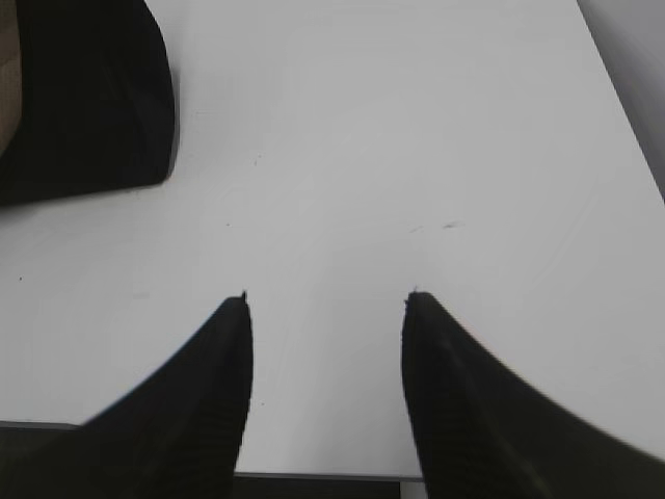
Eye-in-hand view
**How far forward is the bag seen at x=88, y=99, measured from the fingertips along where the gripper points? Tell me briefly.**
Looks like 264 millimetres.

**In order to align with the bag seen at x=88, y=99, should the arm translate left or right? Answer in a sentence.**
I'd say left.

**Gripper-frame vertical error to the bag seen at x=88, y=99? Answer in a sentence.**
Go 9 millimetres up.

